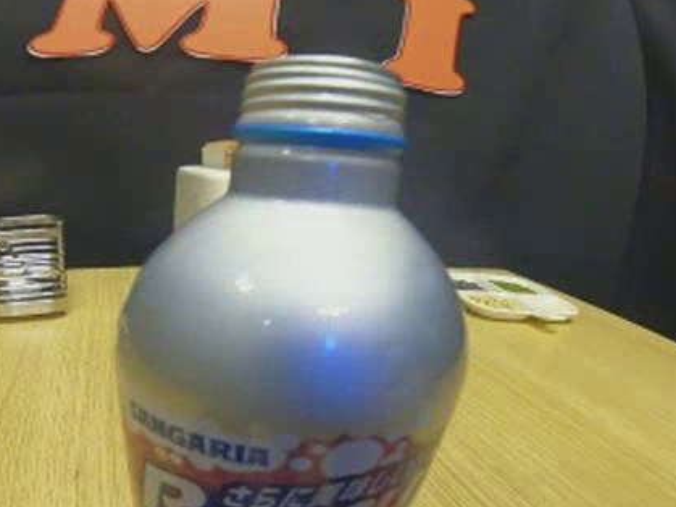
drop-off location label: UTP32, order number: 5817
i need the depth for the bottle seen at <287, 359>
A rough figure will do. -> about 72 millimeters
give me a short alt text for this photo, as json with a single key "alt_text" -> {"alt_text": "a silver metal bottle without a cap on a wooden table, in front of a dark backdrop with orange letters"}
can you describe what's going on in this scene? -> a silver metal bottle with an open threaded neck and a colorful label fills the front of the view, on a light wooden table. behind it are a white container, a shiny slotted metallic item on the left and a white sectioned tray on the right. the backdrop is dark with big orange letters on it.
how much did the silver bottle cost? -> can't tell from the photo
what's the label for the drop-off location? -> the drop-off location label is UTP32.
